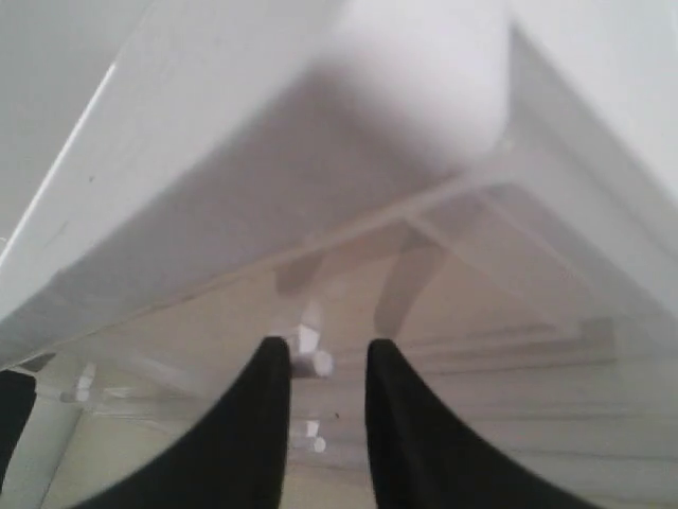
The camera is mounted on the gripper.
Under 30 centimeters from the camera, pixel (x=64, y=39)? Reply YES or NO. NO
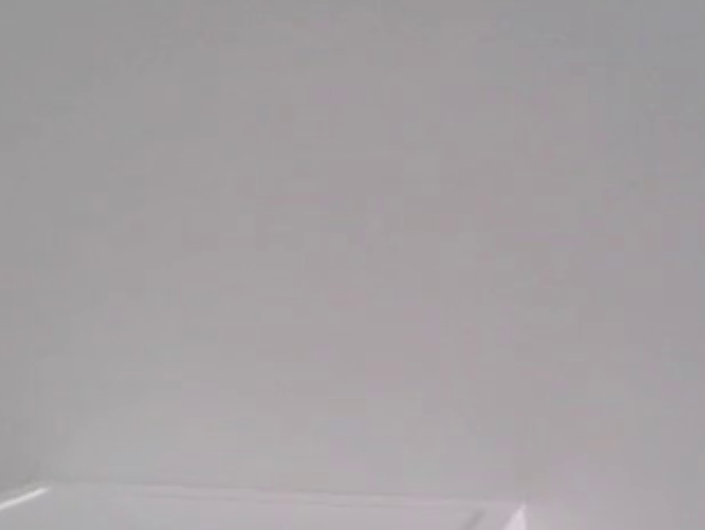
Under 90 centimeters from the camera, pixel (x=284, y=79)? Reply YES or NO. YES
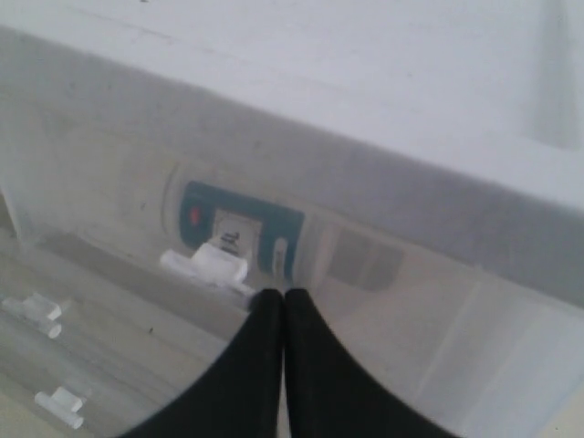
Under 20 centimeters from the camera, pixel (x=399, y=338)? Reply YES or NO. YES
